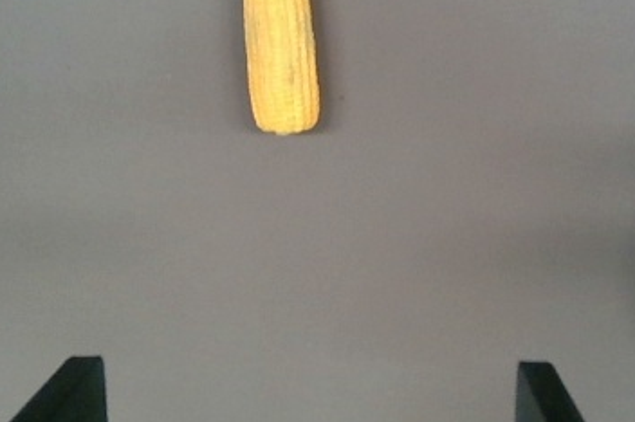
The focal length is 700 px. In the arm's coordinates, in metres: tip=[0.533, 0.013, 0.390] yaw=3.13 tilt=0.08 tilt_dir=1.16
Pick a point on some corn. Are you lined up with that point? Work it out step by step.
Corn: at (276, 2)
Spot straight below the gripper: (360, 103)
Gap right in the image ≈ -0.056 m
Gap up in the image ≈ 0.081 m
Image right, in the arm's axes = (cos(yaw), sin(yaw)) = (cos(3.13), sin(3.13)) = (-1.000, 0.012)
Image up, in the arm's axes = (-sin(yaw), cos(yaw)) = (-0.012, -1.000)
Move = gap right * image right + gap up * image up = -0.056 * (-1.000, 0.012) + 0.081 * (-0.012, -1.000) = (0.055, -0.082) m
Goal = tip + move = (0.533, 0.013) + (0.055, -0.082) = (0.588, -0.069) m
Length of the move = sqrt(0.055^2 + (-0.082)^2) = 0.099 m
Lined up (within 0.02 m)? 0.099 >= 0.02, so no
